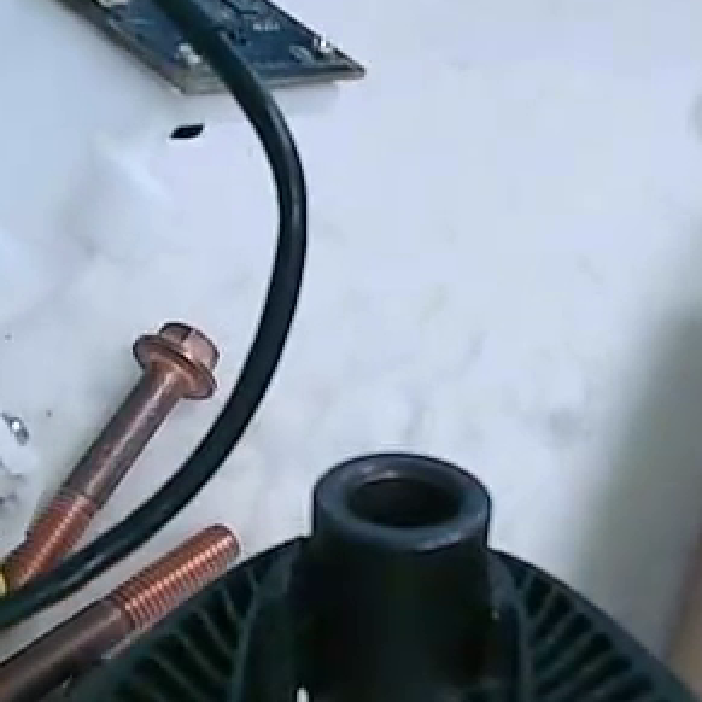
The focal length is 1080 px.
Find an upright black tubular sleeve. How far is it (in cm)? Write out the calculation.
Location: (399, 638)
Endpoints: (297, 632), (490, 632)
Size in pixels = 490 − 297 = 193 px
Real size ≈ 2.2 cm
Depth = focal length × real size / size in pixels = 1080 × 2.2 / 193 = 12.3 cm
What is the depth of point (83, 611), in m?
0.215
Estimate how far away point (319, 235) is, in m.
0.289
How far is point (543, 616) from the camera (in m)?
0.117
